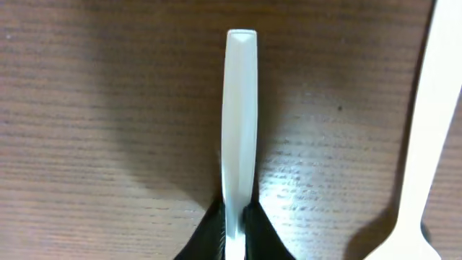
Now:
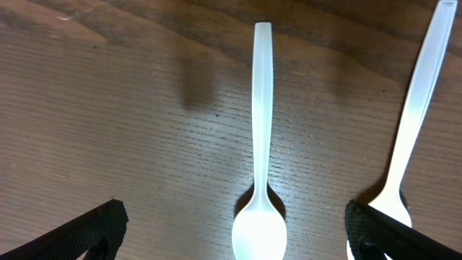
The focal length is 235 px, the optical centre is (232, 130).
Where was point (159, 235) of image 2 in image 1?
out of view
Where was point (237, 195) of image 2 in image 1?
[352, 228]
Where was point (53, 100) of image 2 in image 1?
[16, 119]
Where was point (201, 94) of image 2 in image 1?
[311, 70]
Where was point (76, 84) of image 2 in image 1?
[57, 81]
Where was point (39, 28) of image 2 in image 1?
out of view
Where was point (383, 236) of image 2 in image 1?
on the gripper
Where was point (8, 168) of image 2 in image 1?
out of view
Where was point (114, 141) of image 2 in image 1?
[143, 175]
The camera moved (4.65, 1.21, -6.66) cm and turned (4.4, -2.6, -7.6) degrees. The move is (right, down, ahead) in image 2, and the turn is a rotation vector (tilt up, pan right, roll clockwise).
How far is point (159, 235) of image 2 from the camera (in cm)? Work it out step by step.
Match in image 1: out of view, so can't triangulate
Depth by eye ≈ 18.4 cm
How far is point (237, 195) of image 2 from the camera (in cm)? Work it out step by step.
Match in image 1: (352, 228)
Lens distortion: small
Corrected for the turn = (352, 228) rotated by (-4.4, 2.6, 7.6) degrees = (355, 270)
Disparity in x = 355 − 237 = 118 px
Pixels from centre = 355 − 232 = 123 px
Depth = (focal length × move right − pixels from centre × move ahead) ÷ disparity = (235 × 4.65 − 123 × (-6.66)) ÷ 118 = (1092.75 − (-819.18)) ÷ 118 = 1911.93 ÷ 118 = 16.2 cm
